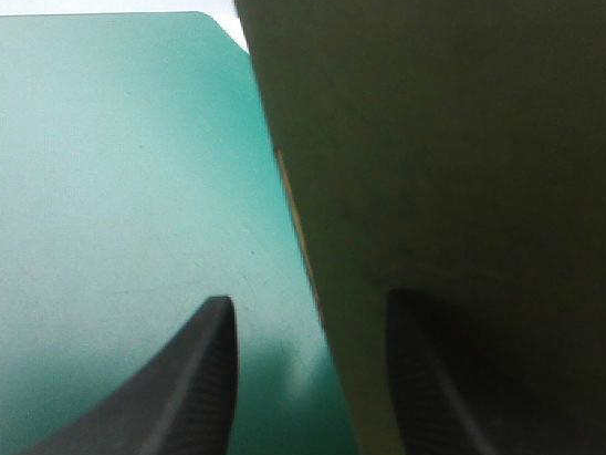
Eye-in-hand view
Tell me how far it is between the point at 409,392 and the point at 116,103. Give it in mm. They're about 528 millimetres apart.
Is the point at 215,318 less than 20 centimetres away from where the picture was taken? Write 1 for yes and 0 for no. 1
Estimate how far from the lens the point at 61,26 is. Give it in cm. Maybe 61.3 centimetres.
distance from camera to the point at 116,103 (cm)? It's roughly 55.9 centimetres from the lens.
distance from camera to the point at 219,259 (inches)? The camera is 18.2 inches from the point at 219,259.
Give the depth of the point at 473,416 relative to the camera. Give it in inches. Around 2.9 inches.
